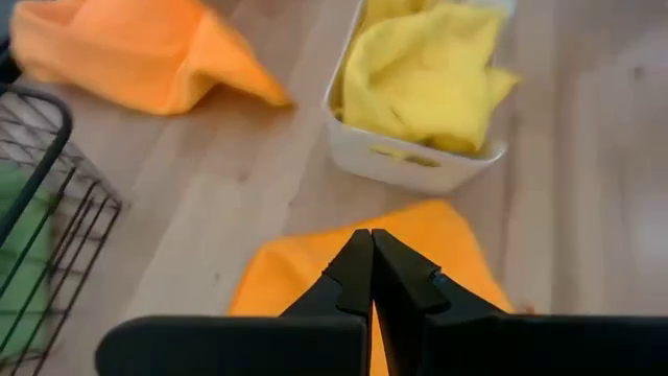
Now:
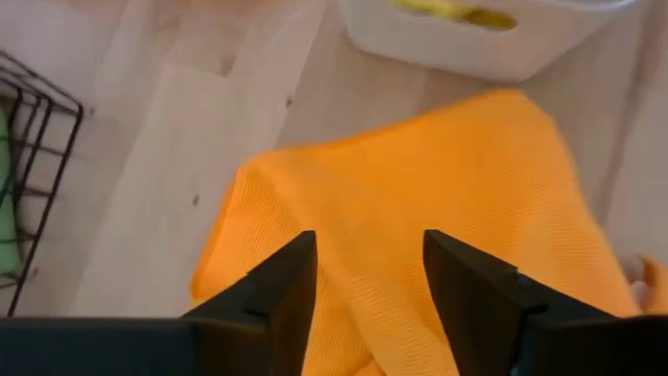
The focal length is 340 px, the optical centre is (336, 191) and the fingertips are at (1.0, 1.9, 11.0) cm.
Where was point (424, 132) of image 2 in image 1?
[388, 225]
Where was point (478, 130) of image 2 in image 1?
[422, 225]
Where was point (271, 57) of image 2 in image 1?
[277, 172]
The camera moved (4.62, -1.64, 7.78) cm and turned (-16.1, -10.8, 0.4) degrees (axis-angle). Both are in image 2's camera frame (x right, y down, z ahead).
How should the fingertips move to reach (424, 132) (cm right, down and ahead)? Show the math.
Match in image 1: (388, 225)
Lens distortion: small
Without the rotation = (388, 225) rotated by (16.1, 10.8, -0.4) degrees = (458, 127)
Shift in x = 458 - 424 = 34 px
Pixels from centre = 458 - 336 = 122 px
Depth = (focal length × move right - pixels from centre × move ahead) / shift = (340 × 4.62 - 122 × 7.78) / 34 = (1570.8 - 949.16) / 34 = 621.64 / 34 = 18.3 cm
Right of the camera = (x - centre x) × depth / focal length = (424 - 336) × 18.3 / 340 = 4.7 cm
Down from the camera = (y - centre y) × depth / focal length = (132 - 191) × 18.3 / 340 = -3.2 cm
From the fingertips = (right, down, depth) - fingertips = (4.7, -3.2, 18.3) - (1.0, 1.9, 11.0) = (3.7, -5.1, 7.3) cm
Between the fingers? no
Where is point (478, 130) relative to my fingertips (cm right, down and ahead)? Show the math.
Match in image 1: (422, 225)
Lens distortion: small
Without the rotation = (422, 225) rotated by (16.1, 10.8, -0.4) degrees = (496, 126)
Shift in x = 496 - 478 = 18 px
Pixels from centre = 496 - 336 = 160 px
Depth = (focal length × move right - pixels from centre × move ahead) / shift = (340 × 4.62 - 160 × 7.78) / 18 = (1570.8 - 1244.8) / 18 = 326 / 18 = 18.1 cm
Right of the camera = (x - centre x) × depth / focal length = (478 - 336) × 18.1 / 340 = 7.6 cm
Down from the camera = (y - centre y) × depth / focal length = (130 - 191) × 18.1 / 340 = -3.2 cm
From the fingertips = (right, down, depth) - fingertips = (7.6, -3.2, 18.1) - (1.0, 1.9, 11.0) = (6.6, -5.1, 7.1) cm
Between the fingers? no
